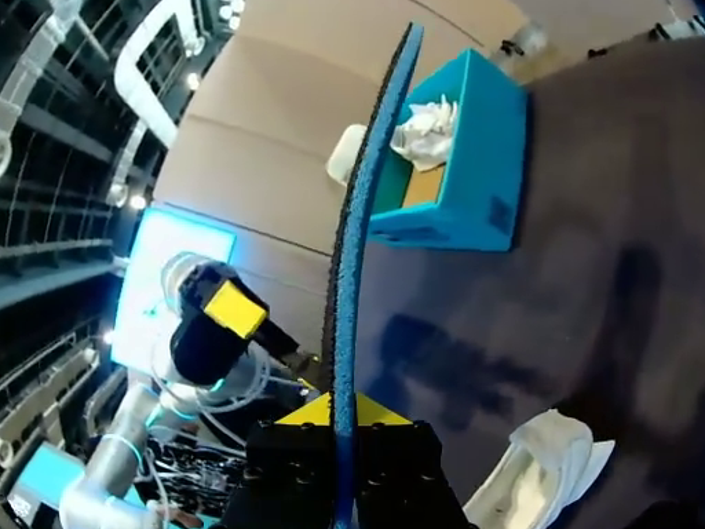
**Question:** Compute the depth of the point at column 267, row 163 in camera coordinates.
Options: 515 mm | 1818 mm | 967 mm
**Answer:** 1818 mm

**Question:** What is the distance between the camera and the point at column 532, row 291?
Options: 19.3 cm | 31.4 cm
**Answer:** 31.4 cm

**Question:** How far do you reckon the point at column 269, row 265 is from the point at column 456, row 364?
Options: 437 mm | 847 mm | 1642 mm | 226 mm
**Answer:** 1642 mm

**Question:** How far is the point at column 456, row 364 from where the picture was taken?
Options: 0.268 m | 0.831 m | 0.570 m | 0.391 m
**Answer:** 0.391 m

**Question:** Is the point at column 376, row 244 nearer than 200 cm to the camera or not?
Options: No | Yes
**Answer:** Yes

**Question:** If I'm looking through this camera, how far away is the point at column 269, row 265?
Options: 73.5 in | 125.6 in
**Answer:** 73.5 in

